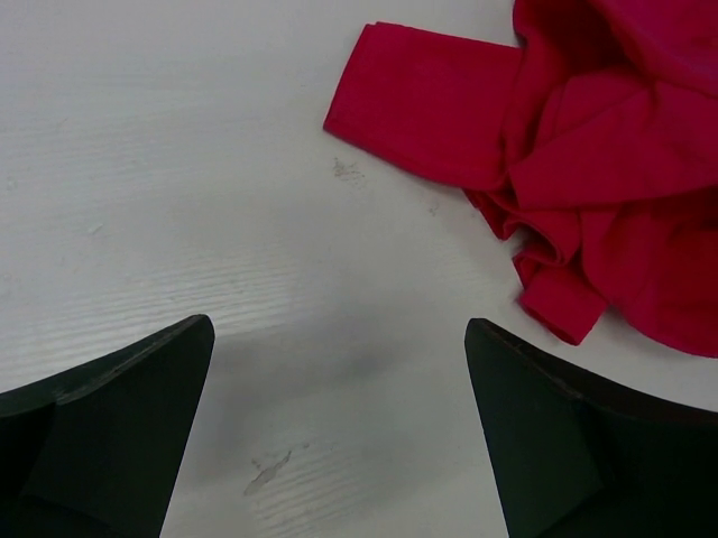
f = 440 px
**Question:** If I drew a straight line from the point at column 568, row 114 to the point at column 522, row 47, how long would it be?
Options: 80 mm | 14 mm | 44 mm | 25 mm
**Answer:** 80 mm

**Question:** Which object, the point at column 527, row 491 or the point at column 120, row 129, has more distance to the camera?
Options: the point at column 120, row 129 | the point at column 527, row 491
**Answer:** the point at column 120, row 129

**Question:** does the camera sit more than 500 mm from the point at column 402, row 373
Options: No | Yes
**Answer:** No

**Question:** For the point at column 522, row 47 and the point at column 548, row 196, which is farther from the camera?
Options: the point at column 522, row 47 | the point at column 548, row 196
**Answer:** the point at column 522, row 47

